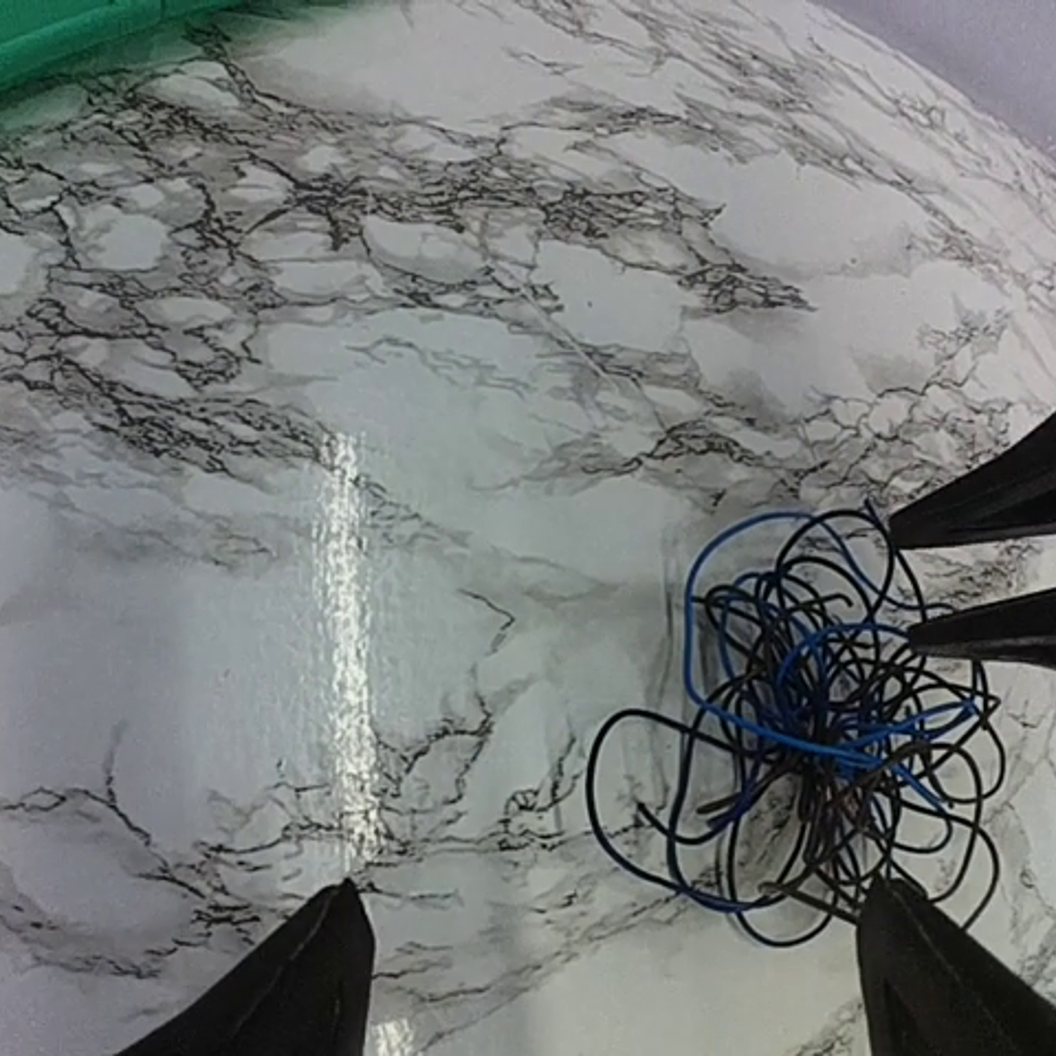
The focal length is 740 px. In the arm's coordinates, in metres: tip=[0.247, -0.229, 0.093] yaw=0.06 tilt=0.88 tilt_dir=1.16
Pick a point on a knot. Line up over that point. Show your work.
Knot: pixel (826, 713)
Going straight down, the gripper lands at: (444, 868)
Error right in the picture ≈ 0.114 m
Error up in the picture ≈ 0.040 m
Picture right, in the arm's axes = (cos(yaw), sin(yaw)) = (cos(0.06), sin(0.06)) = (0.998, 0.060)
Picture up, in the arm's axes = (-sin(yaw), cos(yaw)) = (-0.060, 0.998)
Move = error right × picture right + error up × picture up = 0.114 × (0.998, 0.060) + 0.040 × (-0.060, 0.998) = (0.111, 0.047) m
Target = tip + move = (0.247, -0.229) + (0.111, 0.047) = (0.358, -0.182) m
Length of the move = √(0.111² + 0.047²) = 0.121 m
Lined up already (within 0.02 m)? 0.121 ≥ 0.02, so no
